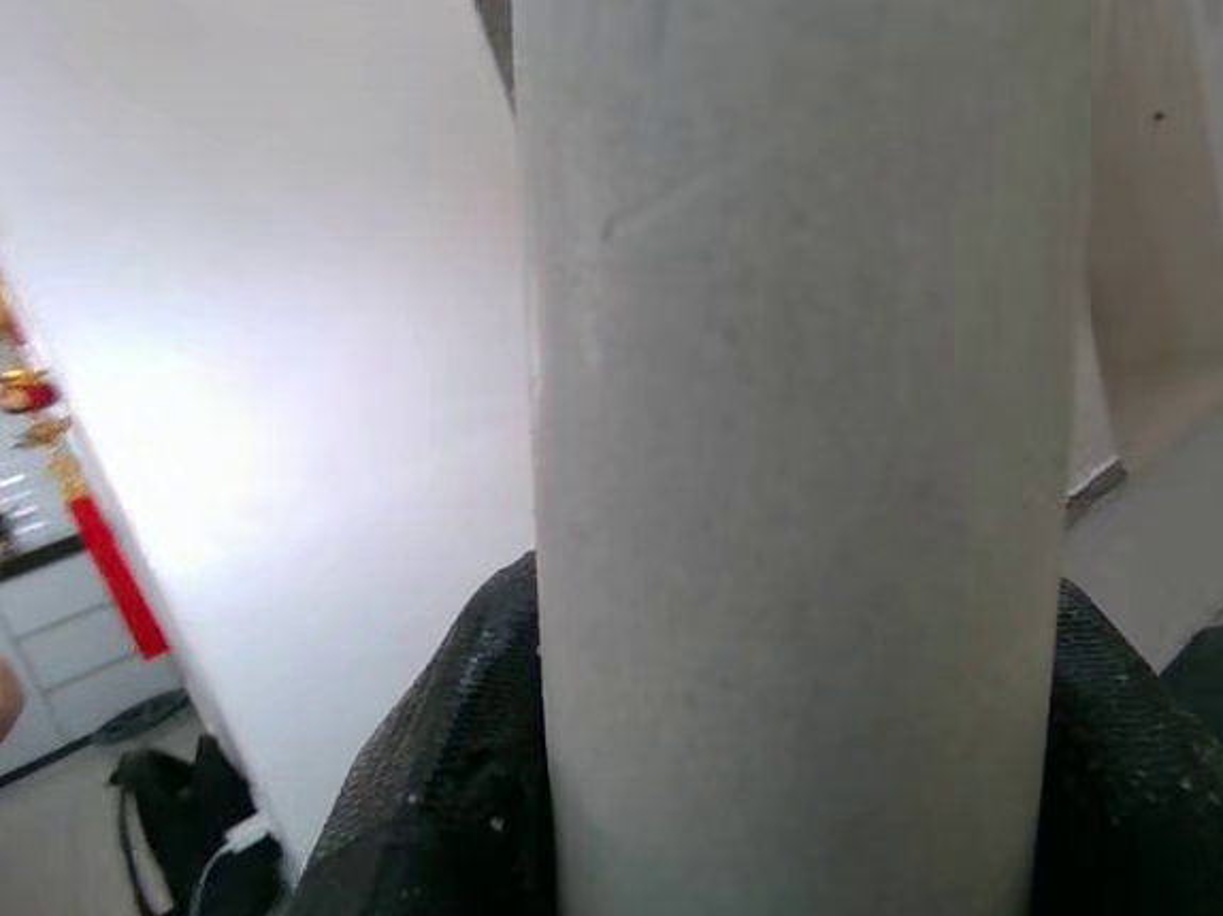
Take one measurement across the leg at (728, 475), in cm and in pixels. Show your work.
Real size ≈ 3.6 cm
Endpoints: (535, 475), (1066, 475)
Size in pixels = 1066 − 535 = 531 px
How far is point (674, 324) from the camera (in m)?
0.052
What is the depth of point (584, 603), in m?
0.056
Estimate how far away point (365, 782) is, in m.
0.061
